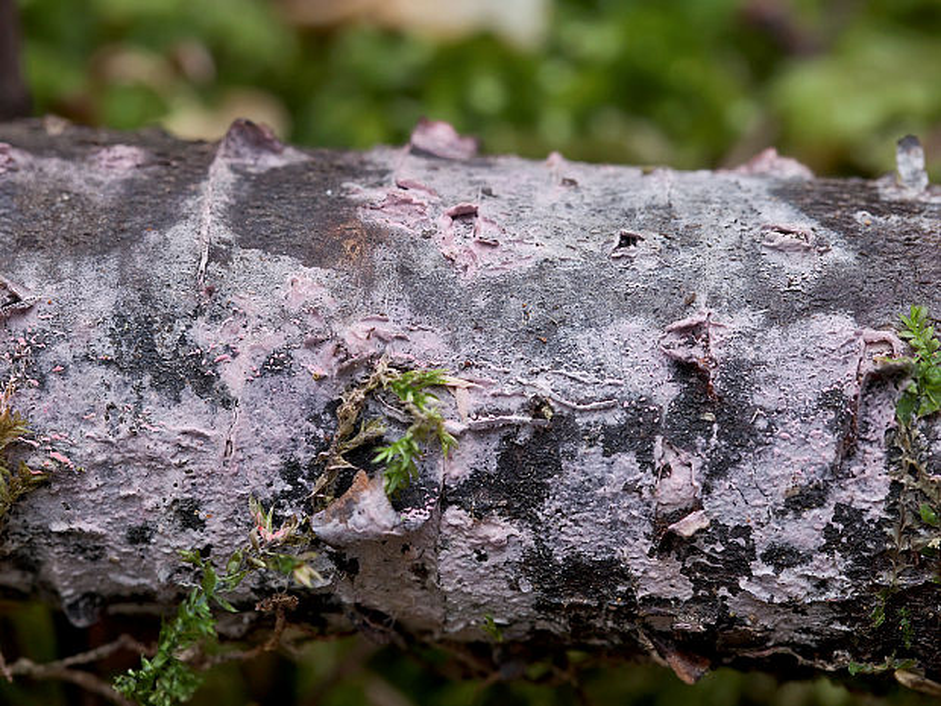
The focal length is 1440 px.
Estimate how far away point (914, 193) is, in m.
0.159
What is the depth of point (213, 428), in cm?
14.4
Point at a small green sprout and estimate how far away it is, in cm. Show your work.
Position in the image: (377, 428)
Endpoints: (311, 495), (446, 374)
Span in pixels = √((446 - 311)² + (495 - 374)²) = 181 px
Real span ≈ 1.8 cm
Depth = focal length · real span / span in pixels = 1440 · 1.8 / 181 = 14.3 cm
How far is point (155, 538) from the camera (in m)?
0.147
